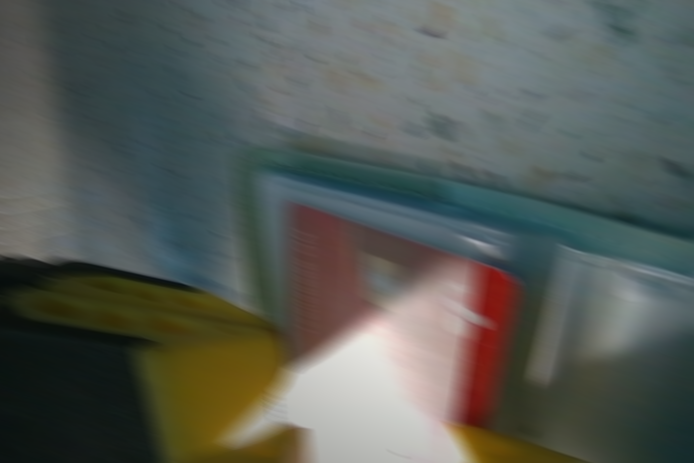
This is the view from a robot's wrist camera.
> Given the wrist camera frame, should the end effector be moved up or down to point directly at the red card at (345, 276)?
up
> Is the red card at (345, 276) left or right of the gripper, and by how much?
left: 0.007m
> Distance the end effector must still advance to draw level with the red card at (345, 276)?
around 0.021m
